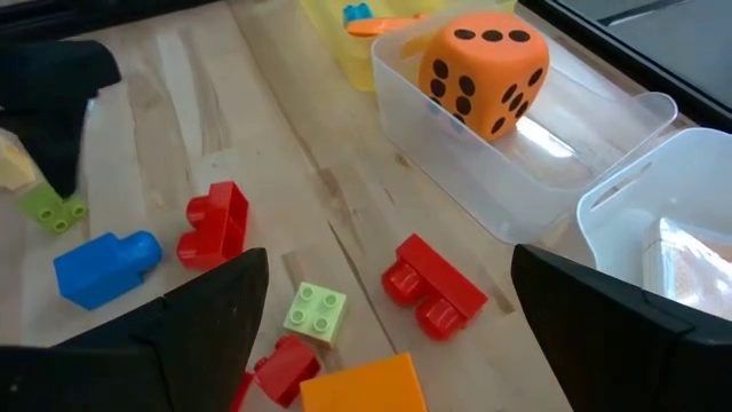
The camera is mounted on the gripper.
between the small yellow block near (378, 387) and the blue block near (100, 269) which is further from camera the blue block
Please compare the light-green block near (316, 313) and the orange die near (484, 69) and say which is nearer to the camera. the light-green block
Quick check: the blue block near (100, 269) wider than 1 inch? yes
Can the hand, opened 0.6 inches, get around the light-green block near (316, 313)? no
